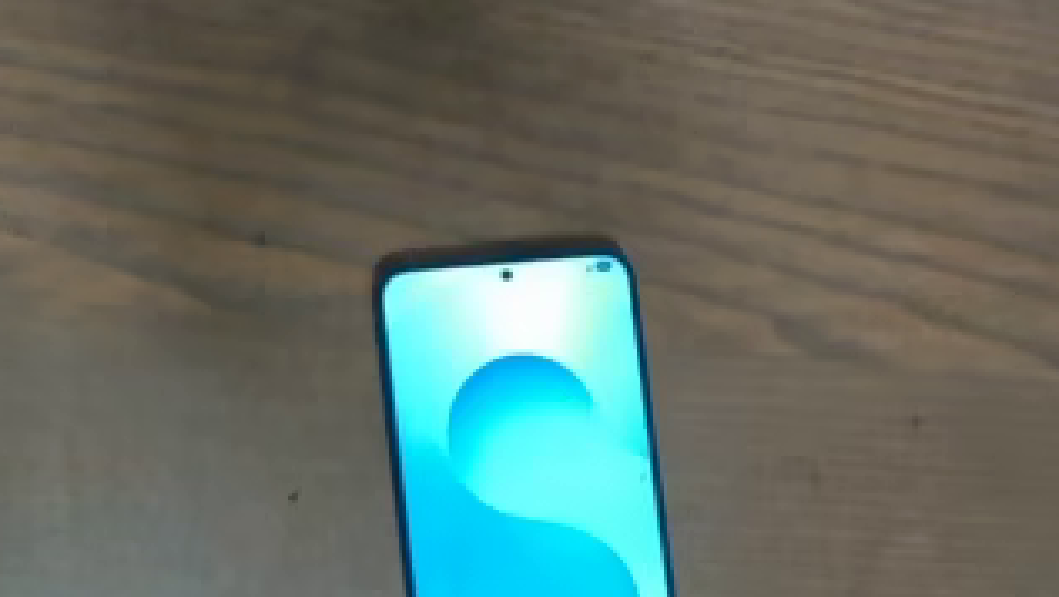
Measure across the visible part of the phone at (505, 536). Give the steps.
Physical span: about 7.3 cm
Edges: (404, 548), (660, 518)
Span in pixels = sqrt((660 - 404)^2 + (548 - 518)^2) = 258 px
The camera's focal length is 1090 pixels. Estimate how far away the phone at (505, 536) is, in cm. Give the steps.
Distance = focal length * physical span / span in pixels = 1090 * 7.3 / 258 = 30.8 cm
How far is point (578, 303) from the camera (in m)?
0.309
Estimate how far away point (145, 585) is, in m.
0.293
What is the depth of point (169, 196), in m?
0.301
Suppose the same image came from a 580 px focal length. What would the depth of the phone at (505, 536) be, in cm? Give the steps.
Distance = focal length * physical span / span in pixels = 580 * 7.3 / 258 = 16.4 cm
